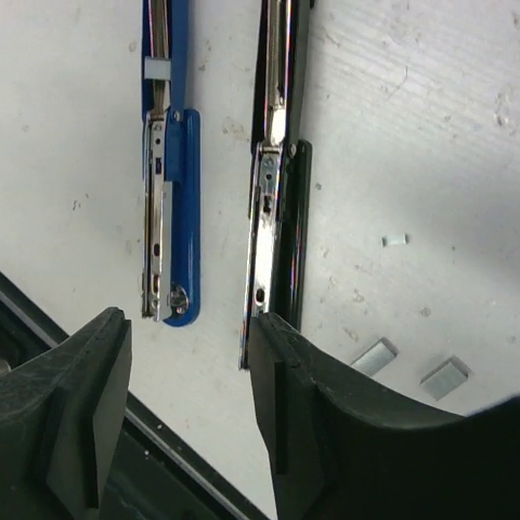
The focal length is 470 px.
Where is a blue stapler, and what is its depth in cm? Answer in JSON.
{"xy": [171, 284], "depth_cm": 33.3}
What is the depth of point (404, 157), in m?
0.257
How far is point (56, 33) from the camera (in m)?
0.364
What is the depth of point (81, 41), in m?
0.354
